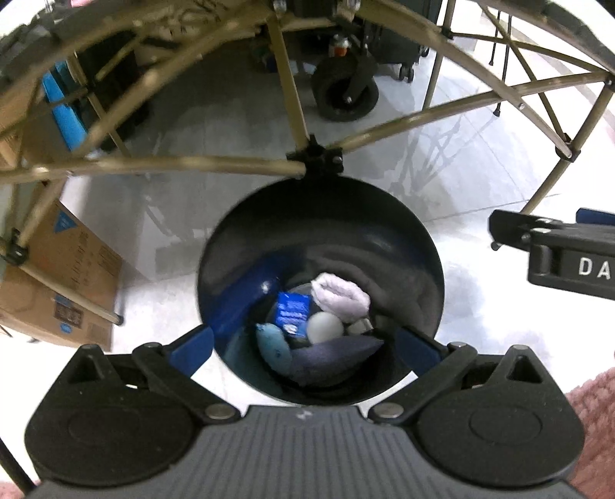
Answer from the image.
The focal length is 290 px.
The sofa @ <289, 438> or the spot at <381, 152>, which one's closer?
Sofa not found

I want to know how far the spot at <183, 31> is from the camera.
461 mm

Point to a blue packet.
<291, 313>

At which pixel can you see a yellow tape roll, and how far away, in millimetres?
Not found

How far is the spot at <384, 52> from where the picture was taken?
707 mm

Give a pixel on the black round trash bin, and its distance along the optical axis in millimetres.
<230, 245>, 276 mm

